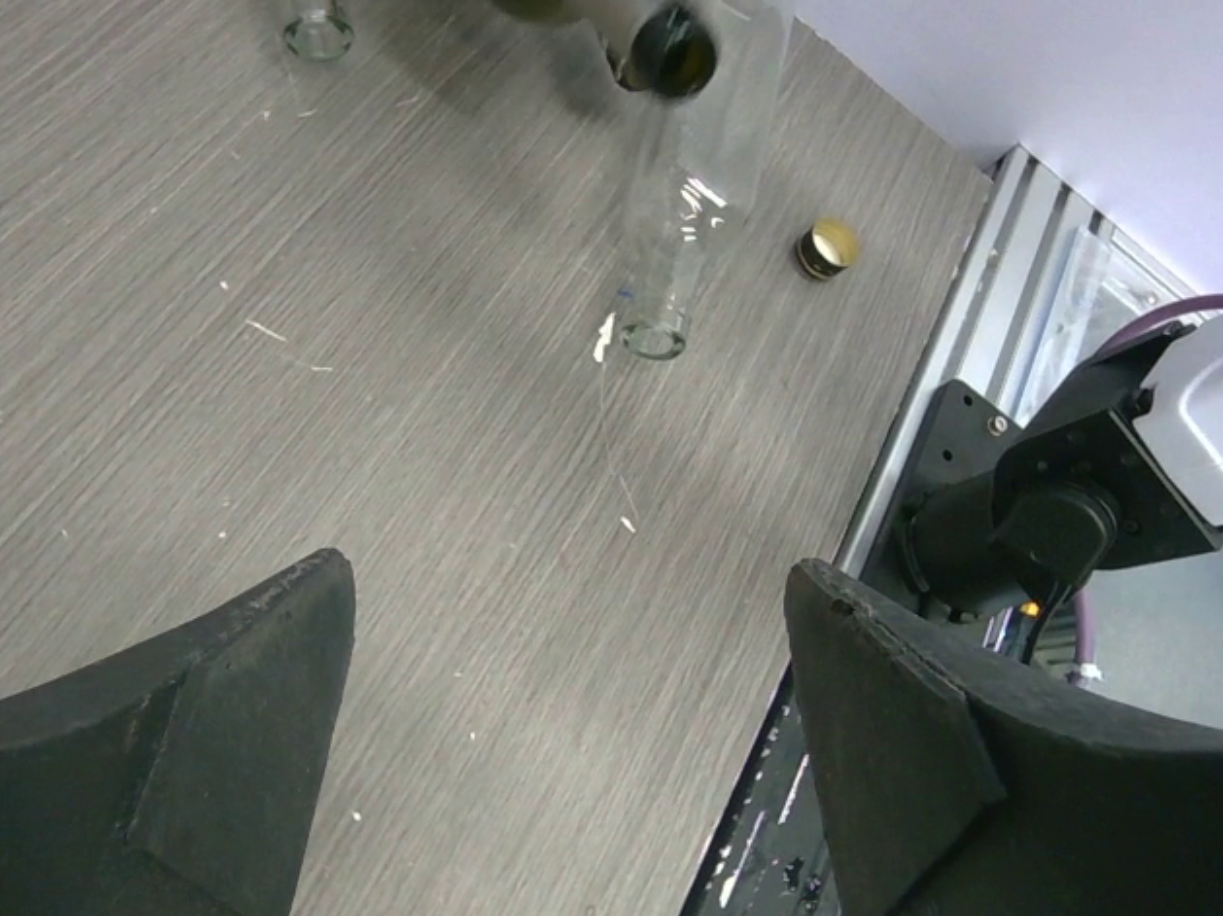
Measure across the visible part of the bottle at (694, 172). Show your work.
Physical size ≈ 6.3 cm
Edge pixels: (634, 158), (756, 188)
Size in the image = √((756 − 634)² + (188 − 158)²) = 126 px
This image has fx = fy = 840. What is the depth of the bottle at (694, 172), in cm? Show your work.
Distance from the camera = focal length × physical size ÷ size in the image = 840 × 6.3 ÷ 126 = 42.0 cm
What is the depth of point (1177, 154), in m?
0.518
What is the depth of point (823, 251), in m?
0.440
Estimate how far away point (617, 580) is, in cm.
36.0
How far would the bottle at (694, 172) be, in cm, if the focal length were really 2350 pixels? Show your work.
Distance from the camera = focal length × physical size ÷ size in the image = 2350 × 6.3 ÷ 126 = 117.5 cm
